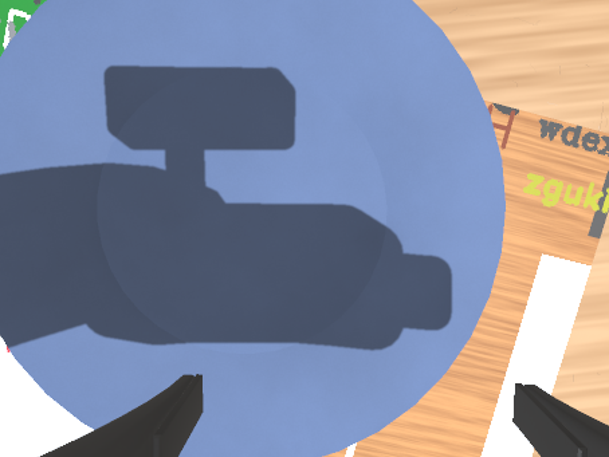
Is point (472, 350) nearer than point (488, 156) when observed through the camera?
No

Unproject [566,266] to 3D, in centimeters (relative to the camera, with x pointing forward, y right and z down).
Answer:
(18.4, 13.0, 1.9)

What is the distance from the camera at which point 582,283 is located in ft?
0.61

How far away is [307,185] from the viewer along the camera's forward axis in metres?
0.18

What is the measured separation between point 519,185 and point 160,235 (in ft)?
0.57

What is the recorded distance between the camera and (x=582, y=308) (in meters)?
0.19

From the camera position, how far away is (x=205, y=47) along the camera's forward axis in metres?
0.17

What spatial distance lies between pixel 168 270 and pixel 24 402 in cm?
9.9

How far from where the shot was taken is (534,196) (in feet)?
0.59

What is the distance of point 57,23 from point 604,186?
25.7 centimetres

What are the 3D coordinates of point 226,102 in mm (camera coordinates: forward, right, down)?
(173, -36, -57)

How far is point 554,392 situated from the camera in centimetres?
19.4

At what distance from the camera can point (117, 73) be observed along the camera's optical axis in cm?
16.7

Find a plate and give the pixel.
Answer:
[236, 201]

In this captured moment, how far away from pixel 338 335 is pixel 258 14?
0.15 metres

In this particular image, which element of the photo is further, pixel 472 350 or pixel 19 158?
pixel 472 350

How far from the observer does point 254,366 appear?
18.5 centimetres
